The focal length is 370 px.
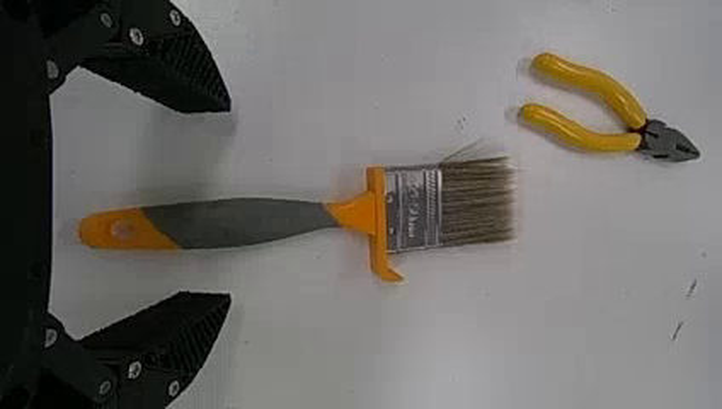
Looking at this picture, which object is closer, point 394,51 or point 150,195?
point 150,195

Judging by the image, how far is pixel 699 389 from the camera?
31.5cm

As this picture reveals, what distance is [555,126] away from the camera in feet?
0.760

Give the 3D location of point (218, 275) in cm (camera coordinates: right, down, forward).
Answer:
(-7.5, 3.8, 19.3)

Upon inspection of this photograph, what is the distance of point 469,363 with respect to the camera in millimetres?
244

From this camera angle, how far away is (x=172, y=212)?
17.0cm

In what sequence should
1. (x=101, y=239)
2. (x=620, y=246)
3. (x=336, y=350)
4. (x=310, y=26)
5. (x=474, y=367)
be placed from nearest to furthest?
(x=101, y=239)
(x=310, y=26)
(x=336, y=350)
(x=474, y=367)
(x=620, y=246)

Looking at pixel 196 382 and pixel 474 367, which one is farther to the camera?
pixel 474 367

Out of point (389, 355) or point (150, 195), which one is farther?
point (389, 355)

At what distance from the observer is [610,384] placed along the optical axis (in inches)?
11.22

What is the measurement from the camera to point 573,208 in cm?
25.6

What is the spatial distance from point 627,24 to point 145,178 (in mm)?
319

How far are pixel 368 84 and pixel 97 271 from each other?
0.167 metres

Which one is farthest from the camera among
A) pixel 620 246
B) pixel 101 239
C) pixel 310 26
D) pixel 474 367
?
pixel 620 246

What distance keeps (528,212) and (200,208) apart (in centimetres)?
20.1

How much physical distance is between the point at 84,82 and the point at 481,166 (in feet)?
0.672

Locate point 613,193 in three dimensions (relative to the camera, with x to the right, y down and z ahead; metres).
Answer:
(0.183, -0.007, 0.266)

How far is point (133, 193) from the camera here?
0.178 meters

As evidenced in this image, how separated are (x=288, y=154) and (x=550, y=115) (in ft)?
0.532

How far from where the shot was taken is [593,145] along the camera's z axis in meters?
0.241

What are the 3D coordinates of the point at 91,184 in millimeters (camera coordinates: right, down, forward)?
(-127, -8, 172)

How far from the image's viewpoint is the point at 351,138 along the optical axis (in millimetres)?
206

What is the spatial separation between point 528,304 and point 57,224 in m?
0.277
